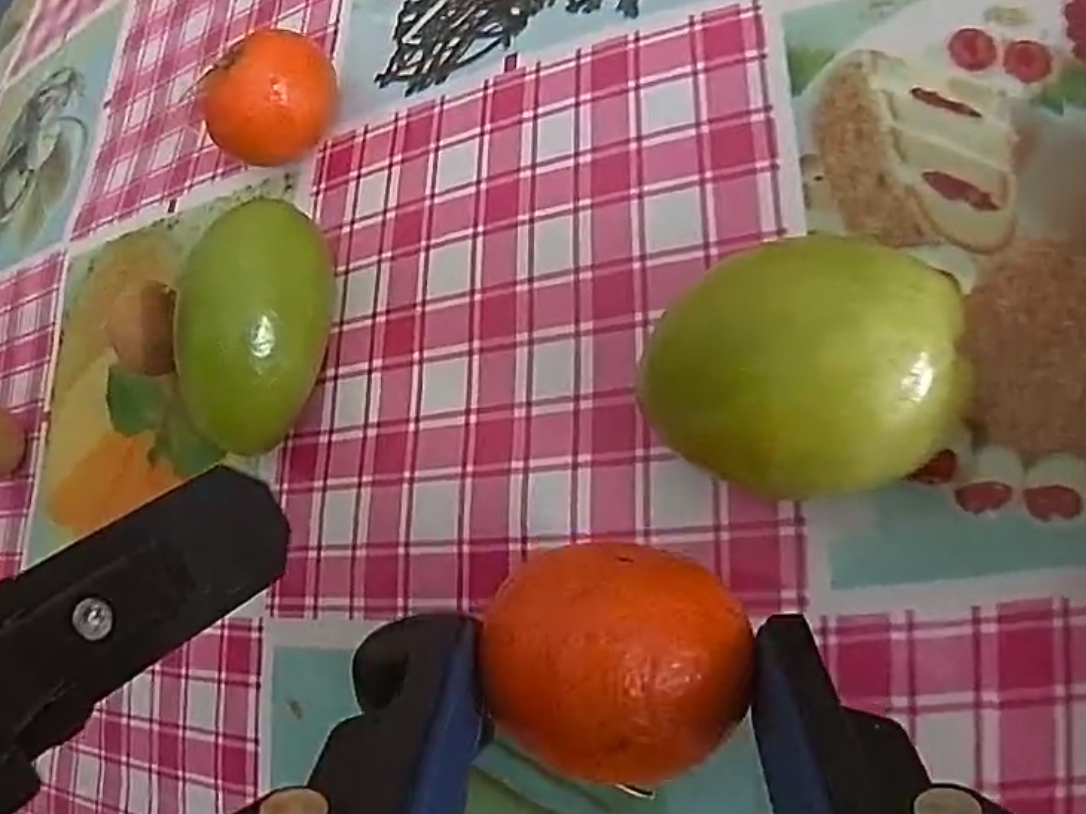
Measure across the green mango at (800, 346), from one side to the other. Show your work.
Real span ≈ 3.8 cm
Opposite edges: (791, 238), (815, 499)
Span in pixels = √((815 − 791)² + (499 − 238)²) = 262 px
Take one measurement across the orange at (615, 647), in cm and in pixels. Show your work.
Real span ≈ 3.3 cm
Opposite edges: (592, 784), (633, 542)
Span in pixels = √((633 − 592)² + (784 − 542)²) = 245 px
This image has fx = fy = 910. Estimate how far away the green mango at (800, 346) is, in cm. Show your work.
Depth = focal length × real span ÷ span in pixels = 910 × 3.8 ÷ 262 = 13.2 cm
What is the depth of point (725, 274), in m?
0.134
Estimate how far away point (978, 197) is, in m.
0.149
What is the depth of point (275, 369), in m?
0.186
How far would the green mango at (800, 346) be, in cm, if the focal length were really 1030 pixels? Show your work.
Depth = focal length × real span ÷ span in pixels = 1030 × 3.8 ÷ 262 = 14.9 cm
